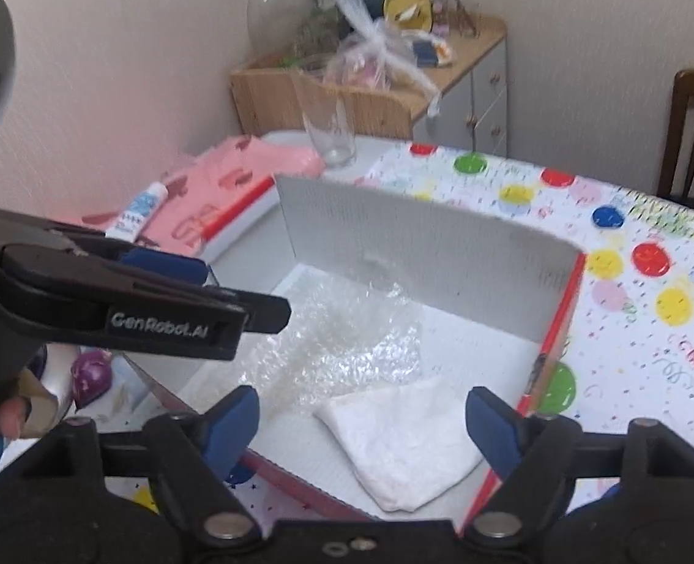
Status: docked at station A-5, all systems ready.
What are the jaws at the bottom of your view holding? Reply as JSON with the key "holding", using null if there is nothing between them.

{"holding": null}

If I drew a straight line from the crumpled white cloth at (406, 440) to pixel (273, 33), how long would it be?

Estimated: 0.700m.

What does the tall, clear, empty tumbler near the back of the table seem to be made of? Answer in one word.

Glass

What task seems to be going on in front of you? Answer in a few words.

Packing or unpacking a box

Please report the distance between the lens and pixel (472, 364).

It's about 0.352m away.

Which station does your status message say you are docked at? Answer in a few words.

Station A-5

